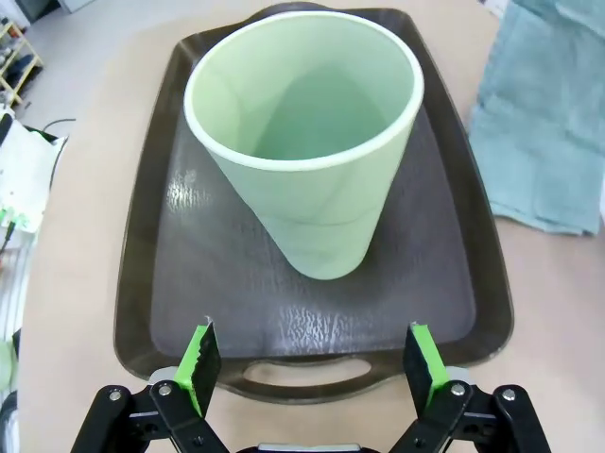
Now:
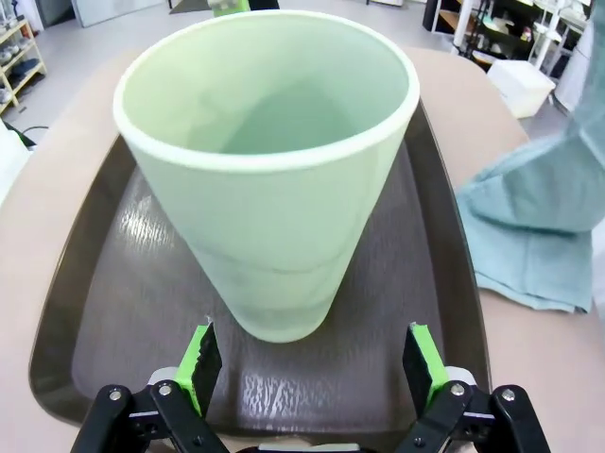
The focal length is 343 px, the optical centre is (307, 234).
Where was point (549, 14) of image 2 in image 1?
out of view
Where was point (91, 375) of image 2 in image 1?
[169, 333]
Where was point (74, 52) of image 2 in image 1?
[67, 39]
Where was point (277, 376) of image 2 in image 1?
[331, 308]
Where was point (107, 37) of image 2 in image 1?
[98, 17]
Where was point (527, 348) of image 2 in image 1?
[541, 267]
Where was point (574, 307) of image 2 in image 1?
[582, 230]
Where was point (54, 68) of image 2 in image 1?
[51, 59]
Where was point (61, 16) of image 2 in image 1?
[46, 8]
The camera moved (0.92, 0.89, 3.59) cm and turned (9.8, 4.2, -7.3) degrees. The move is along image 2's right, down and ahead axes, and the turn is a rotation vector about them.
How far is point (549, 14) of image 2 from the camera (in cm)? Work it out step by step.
Same point in image 1: out of view, so can't triangulate
Depth by eye ≈ 170.4 cm
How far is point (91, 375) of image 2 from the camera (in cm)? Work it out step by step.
Same point in image 1: (169, 333)
Lens distortion: too large to triangulate
Depth by eye ≈ 18.3 cm
